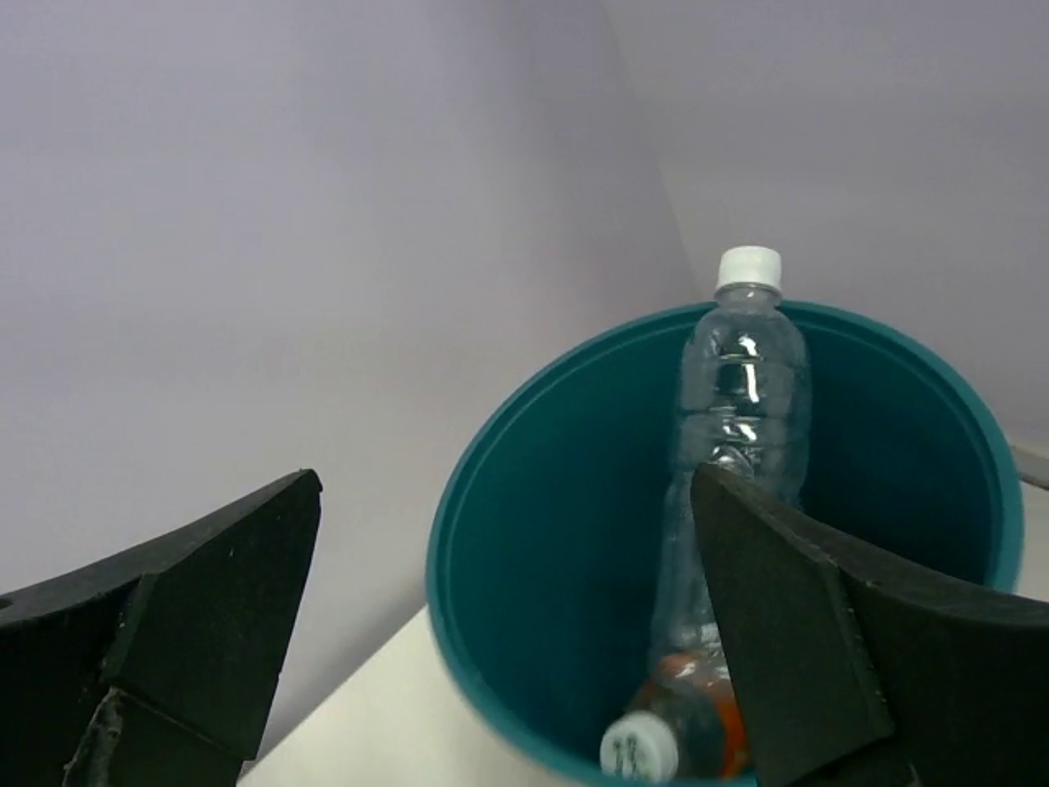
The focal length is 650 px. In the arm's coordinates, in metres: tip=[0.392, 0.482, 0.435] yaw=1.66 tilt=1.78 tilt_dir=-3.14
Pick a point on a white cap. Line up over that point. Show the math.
White cap: pixel (656, 746)
Going straight down, the gripper lands at: (667, 743)
Error right in the picture: about -0.003 m
Error up in the picture: about -0.001 m
Picture right, in the arm's axes = (cos(yaw), sin(yaw)) = (cos(1.66), sin(1.66)) = (-0.089, 0.996)
Picture up, in the arm's axes = (-sin(yaw), cos(yaw)) = (-0.996, -0.089)
Move = error right * picture right + error up * picture up = -0.003 * (-0.089, 0.996) + (-0.001) * (-0.996, -0.089) = (0.001, -0.003) m
Goal = tip + move = (0.392, 0.482) + (0.001, -0.003) = (0.393, 0.479) m
Distance to move = sqrt(0.001^2 + (-0.003)^2) = 0.003 m
Lined up to begin with (within 0.02 m)? 0.003 < 0.02, so yes
